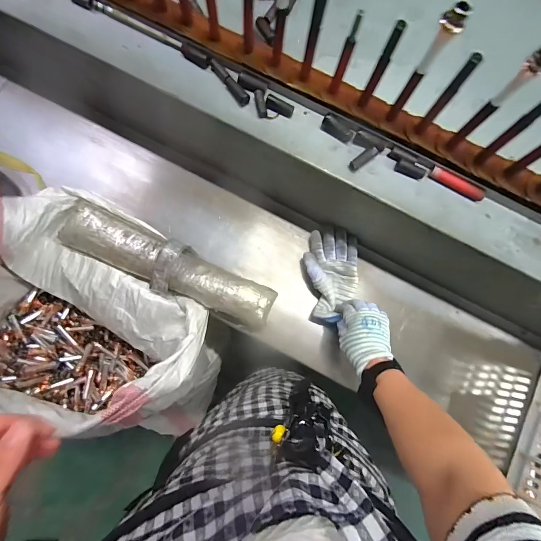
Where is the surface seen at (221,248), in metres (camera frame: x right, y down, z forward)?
(-0.102, -0.047, 0.651)

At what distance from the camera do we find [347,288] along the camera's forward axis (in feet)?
2.093

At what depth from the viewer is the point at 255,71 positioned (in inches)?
20.16

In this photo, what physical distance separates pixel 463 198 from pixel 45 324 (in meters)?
0.937

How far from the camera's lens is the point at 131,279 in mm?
616

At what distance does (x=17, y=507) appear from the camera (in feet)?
3.077

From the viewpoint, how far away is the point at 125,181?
67.3 centimetres

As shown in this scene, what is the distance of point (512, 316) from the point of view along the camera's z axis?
0.632 metres

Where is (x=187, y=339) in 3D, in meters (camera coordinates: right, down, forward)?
(-0.136, 0.113, 0.517)

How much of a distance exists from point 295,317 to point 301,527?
1.415 ft

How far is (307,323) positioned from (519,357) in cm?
44.5

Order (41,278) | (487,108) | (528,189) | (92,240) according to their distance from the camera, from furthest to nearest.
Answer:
(41,278), (92,240), (528,189), (487,108)

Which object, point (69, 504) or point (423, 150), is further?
point (69, 504)

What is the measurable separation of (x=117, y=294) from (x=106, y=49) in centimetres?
43.5

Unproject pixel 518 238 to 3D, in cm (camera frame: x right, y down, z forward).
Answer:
(39.9, -5.1, 50.3)

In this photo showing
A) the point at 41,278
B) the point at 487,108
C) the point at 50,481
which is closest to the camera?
the point at 487,108

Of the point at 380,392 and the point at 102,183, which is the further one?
the point at 102,183

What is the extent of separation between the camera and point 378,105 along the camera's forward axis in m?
0.504

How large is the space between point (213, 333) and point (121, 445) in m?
0.704

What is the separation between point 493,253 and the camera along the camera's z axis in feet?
1.632

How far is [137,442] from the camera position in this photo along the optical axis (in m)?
1.251

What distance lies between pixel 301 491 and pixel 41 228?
0.657 meters

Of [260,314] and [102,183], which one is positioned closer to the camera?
[260,314]
